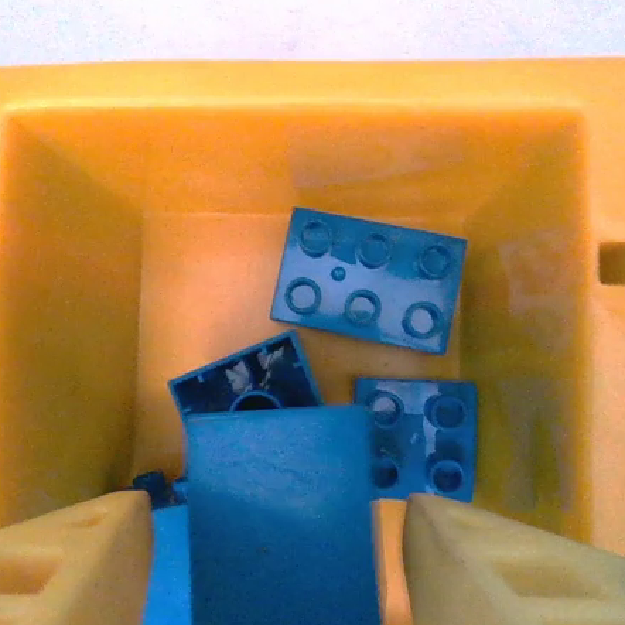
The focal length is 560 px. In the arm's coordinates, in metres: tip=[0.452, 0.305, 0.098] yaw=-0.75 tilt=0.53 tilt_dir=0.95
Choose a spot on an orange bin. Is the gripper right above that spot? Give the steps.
Orange bin: at (33, 265)
Going straight down, the gripper lands at: (278, 519)
Error right in the picture ≈ -0.051 m
Error up in the picture ≈ 0.046 m
Picture right, in the arm's axes = (cos(yaw), sin(yaw)) = (cos(-0.75), sin(-0.75)) = (0.732, -0.682)
Picture up, in the arm's axes = (-sin(yaw), cos(yaw)) = (0.682, 0.732)
Move = error right × picture right + error up × picture up = -0.051 × (0.732, -0.682) + 0.046 × (0.682, 0.732) = (-0.006, 0.068) m
New position = tip + move = (0.452, 0.305) + (-0.006, 0.068) = (0.446, 0.373) m
Length of the move = √((-0.006)² + 0.068²) = 0.068 m
Lined up (within 0.02 m)? 0.068 ≥ 0.02, so no
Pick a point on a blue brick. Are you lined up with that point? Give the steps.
Blue brick: at (280, 526)
Going straight down, the gripper lands at: (278, 519)
Error right in the picture ≈ 0.001 m
Error up in the picture ≈ 0.001 m
Picture right, in the arm's axes = (cos(yaw), sin(yaw)) = (cos(-0.75), sin(-0.75)) = (0.732, -0.682)
Picture up, in the arm's axes = (-sin(yaw), cos(yaw)) = (0.682, 0.732)
Move = error right × picture right + error up × picture up = 0.001 × (0.732, -0.682) + 0.001 × (0.682, 0.732) = (0.001, 0.000) m
New position = tip + move = (0.452, 0.305) + (0.001, 0.000) = (0.453, 0.305) m
Length of the move = √(0.001² + 0.000²) = 0.001 m
Lined up (within 0.02 m)? 0.001 < 0.02, so yes
